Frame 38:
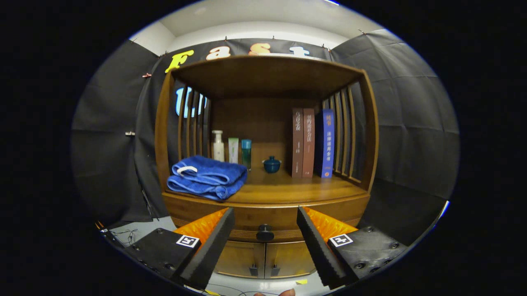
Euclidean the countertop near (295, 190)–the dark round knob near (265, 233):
14.9 cm
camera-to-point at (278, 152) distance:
59.9 cm
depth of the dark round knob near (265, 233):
22.6 cm
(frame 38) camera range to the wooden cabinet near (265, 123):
58.2 cm
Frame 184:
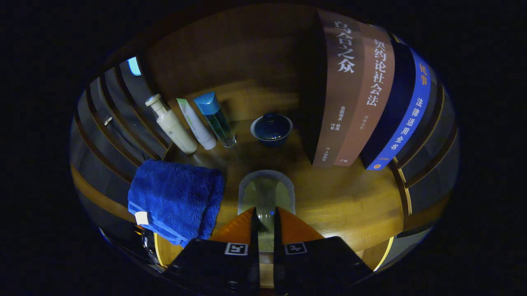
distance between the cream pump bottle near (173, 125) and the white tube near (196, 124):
5.7 cm
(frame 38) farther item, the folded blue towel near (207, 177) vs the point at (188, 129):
the point at (188, 129)
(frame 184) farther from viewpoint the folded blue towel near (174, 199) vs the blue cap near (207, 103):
the blue cap
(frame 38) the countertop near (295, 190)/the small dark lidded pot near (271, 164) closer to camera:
the countertop
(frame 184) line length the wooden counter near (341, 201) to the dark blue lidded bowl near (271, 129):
17.9 cm
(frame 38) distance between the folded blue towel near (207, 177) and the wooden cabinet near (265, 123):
38.7 cm
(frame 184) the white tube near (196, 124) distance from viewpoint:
22.5 cm
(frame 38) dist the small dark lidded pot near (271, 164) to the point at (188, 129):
32.2 cm
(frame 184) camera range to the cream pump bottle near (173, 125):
21.8 cm
